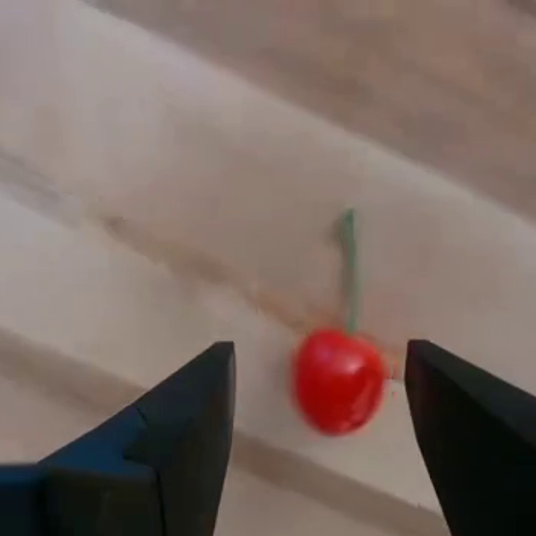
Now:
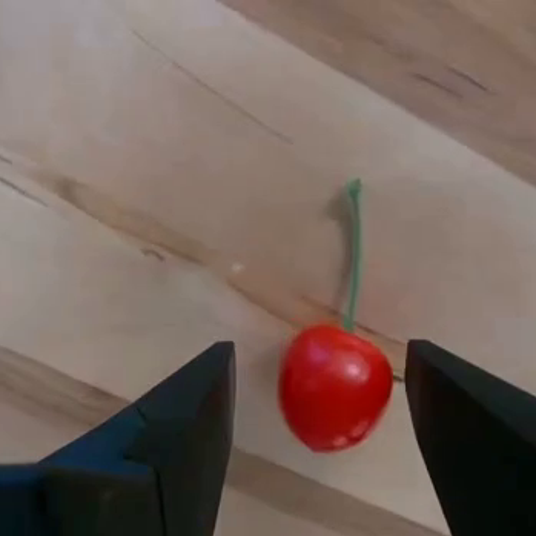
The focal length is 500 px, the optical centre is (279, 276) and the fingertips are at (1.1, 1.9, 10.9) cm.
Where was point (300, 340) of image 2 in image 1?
[307, 342]
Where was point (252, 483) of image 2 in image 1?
[265, 466]
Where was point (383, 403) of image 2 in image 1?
[381, 393]
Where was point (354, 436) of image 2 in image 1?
[356, 422]
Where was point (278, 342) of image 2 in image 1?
[287, 344]
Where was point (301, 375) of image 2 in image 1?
[308, 371]
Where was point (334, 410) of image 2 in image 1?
[337, 400]
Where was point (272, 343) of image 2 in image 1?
[282, 345]
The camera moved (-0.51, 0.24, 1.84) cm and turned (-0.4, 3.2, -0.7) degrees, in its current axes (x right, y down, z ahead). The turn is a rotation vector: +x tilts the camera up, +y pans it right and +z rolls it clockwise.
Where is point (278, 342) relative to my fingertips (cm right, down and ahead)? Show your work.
Match in image 1: (287, 344)
Lens distortion: small
Without the rotation = (287, 344) rotated by (0.4, -3.2, 0.7) degrees = (258, 340)
Parallax in x = 258 - 278 = -20 px
Pixels from centre = 258 - 279 = -21 px
Depth = (focal length × move right - pixels from centre × move ahead) / parallax = (500 × (-0.51) - (-21) × 1.84) / (-20) = (-255 - (-38.64)) / (-20) = -216.36 / (-20) = 10.8 cm
Right of the camera = (x - centre x) × depth / focal length = (278 - 279) × 10.8 / 500 = 0.0 cm
Down from the camera = (y - centre y) × depth / focal length = (342 - 276) × 10.8 / 500 = 1.4 cm
From the fingertips = (right, down, depth) - fingertips = (0.0, 1.4, 10.8) - (1.1, 1.9, 10.9) = (-1.1, -0.5, -0.1) cm
Between the fingers? yes
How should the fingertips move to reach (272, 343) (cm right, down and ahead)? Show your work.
Match in image 1: (282, 345)
Lens distortion: small
Without the rotation = (282, 345) rotated by (0.4, -3.2, 0.7) degrees = (253, 341)
Parallax in x = 253 - 272 = -19 px
Pixels from centre = 253 - 279 = -26 px
Depth = (focal length × move right - pixels from centre × move ahead) / parallax = (500 × (-0.51) - (-26) × 1.84) / (-19) = (-255 - (-47.84)) / (-19) = -207.16 / (-19) = 10.9 cm
Right of the camera = (x - centre x) × depth / focal length = (272 - 279) × 10.9 / 500 = -0.2 cm
Down from the camera = (y - centre y) × depth / focal length = (343 - 276) × 10.9 / 500 = 1.5 cm
From the fingertips = (right, down, depth) - fingertips = (-0.2, 1.5, 10.9) - (1.1, 1.9, 10.9) = (-1.3, -0.4, 0.0) cm
Between the fingers? yes
